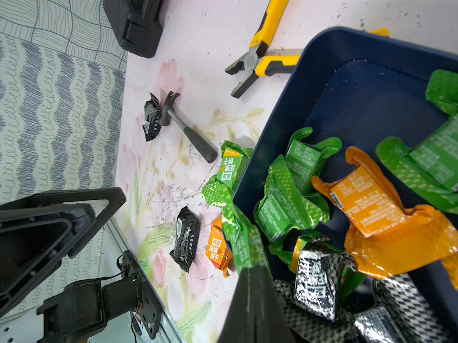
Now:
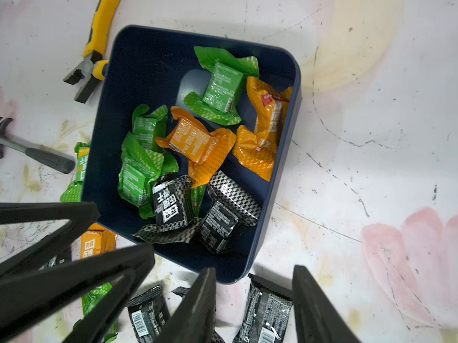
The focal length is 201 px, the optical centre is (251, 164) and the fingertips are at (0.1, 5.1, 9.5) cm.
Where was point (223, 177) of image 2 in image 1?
[409, 288]
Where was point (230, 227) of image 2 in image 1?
out of view
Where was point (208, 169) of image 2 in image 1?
[383, 257]
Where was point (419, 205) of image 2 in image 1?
out of view
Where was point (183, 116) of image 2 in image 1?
[364, 164]
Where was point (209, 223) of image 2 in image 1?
[362, 332]
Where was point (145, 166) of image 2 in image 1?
[292, 207]
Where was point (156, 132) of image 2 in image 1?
[314, 169]
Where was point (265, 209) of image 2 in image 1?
out of view
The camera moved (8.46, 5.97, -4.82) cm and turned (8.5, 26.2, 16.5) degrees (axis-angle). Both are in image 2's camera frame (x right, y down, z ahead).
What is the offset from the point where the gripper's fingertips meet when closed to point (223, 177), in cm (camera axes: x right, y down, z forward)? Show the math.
Same point in image 1: (409, 288)
Lens distortion: small
Without the rotation = (409, 288) rotated by (-8.5, -26.2, -16.5) degrees = (327, 265)
Shift in x = 327 - 223 = 104 px
Pixels from centre = 327 - 251 = 76 px
Depth = (focal length * move right - pixels from centre * move ahead) / shift = (201 * 8.46 - 76 * (-4.82)) / 104 = (1700.46 - (-366.32)) / 104 = 2066.78 / 104 = 19.9 cm
Right of the camera = (x - centre x) * depth / focal length = (223 - 251) * 19.9 / 201 = -2.8 cm
Down from the camera = (y - centre y) * depth / focal length = (177 - 164) * 19.9 / 201 = 1.3 cm
Offset = (right, down, depth) - fingertips = (-2.8, 1.3, 19.9) - (0.1, 5.1, 9.5) = (-2.9, -3.8, 10.4) cm
Between the fingers? no
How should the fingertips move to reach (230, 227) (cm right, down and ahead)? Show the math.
Same point in image 1: out of view, so can't triangulate
Depth: about 20.4 cm
Right of the camera: about -2.1 cm
Down from the camera: about 5.9 cm
Offset = (right, down, depth) - fingertips = (-2.1, 5.9, 20.4) - (0.1, 5.1, 9.5) = (-2.2, 0.8, 10.9) cm
Between the fingers? no
